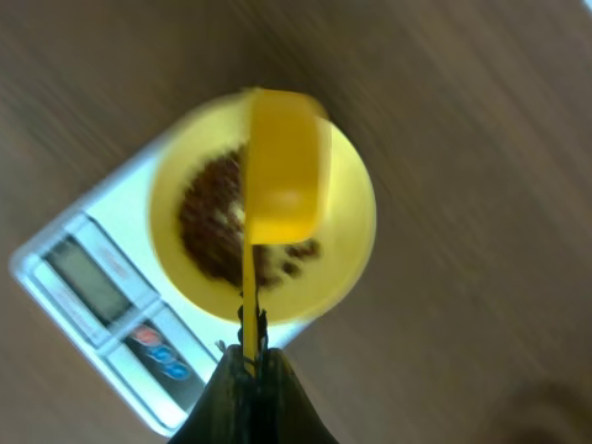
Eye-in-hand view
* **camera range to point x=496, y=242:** 333 millimeters.
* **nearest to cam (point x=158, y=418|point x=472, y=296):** Point x=158, y=418.
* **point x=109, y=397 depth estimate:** 261 millimeters.
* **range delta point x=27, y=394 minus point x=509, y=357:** -79 millimeters.
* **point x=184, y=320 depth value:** 254 millimeters.
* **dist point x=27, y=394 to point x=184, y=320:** 118 millimeters.
